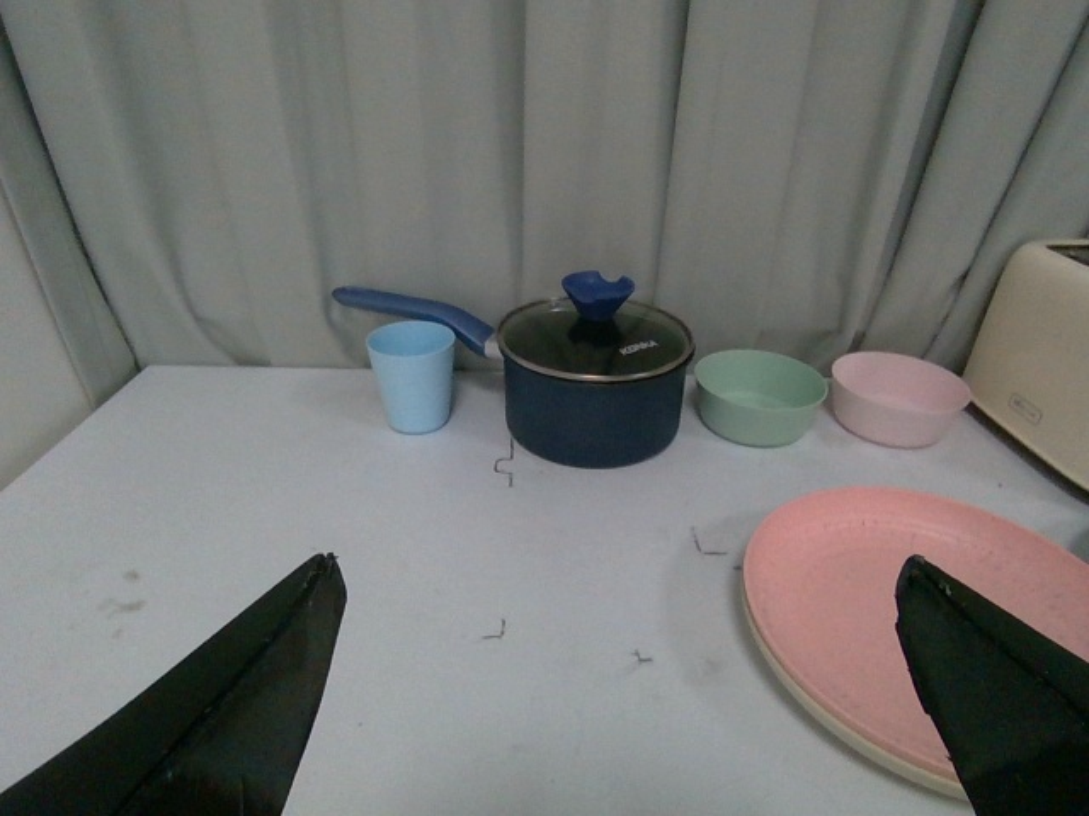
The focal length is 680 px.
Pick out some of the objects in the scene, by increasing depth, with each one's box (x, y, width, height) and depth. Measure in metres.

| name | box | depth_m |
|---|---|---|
| pink plate | [744, 488, 345, 309] | 0.448 |
| dark blue saucepan | [332, 272, 362, 196] | 0.550 |
| light blue cup | [366, 320, 88, 114] | 0.565 |
| cream toaster | [965, 240, 124, 250] | 0.584 |
| gray curtain | [0, 0, 1089, 367] | 0.593 |
| gray curtain | [0, 26, 134, 380] | 0.641 |
| pink bowl | [832, 352, 140, 97] | 0.665 |
| green bowl | [694, 350, 135, 97] | 0.672 |

